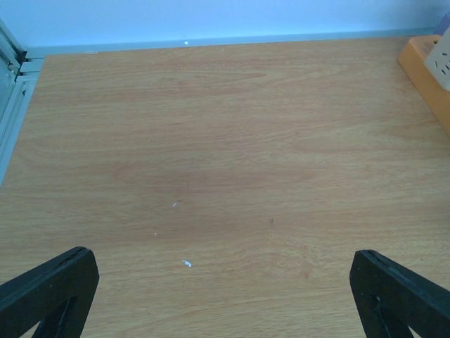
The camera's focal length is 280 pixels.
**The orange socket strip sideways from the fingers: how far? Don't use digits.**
right twenty-five centimetres

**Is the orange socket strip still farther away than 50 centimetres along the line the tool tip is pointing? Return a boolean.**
false

